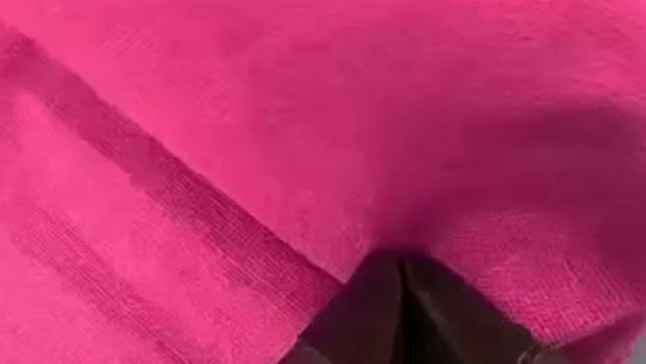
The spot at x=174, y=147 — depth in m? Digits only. 0.122
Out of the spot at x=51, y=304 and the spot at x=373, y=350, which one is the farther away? spot at x=51, y=304
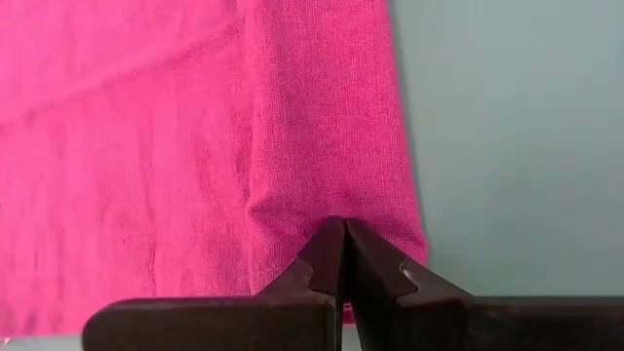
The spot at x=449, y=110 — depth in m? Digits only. 0.101
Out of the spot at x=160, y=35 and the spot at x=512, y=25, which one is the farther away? spot at x=160, y=35
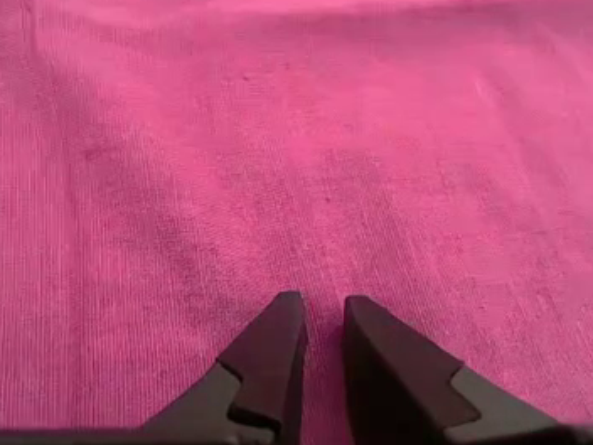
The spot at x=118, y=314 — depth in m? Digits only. 0.110
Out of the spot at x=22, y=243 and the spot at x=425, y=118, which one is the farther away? spot at x=425, y=118
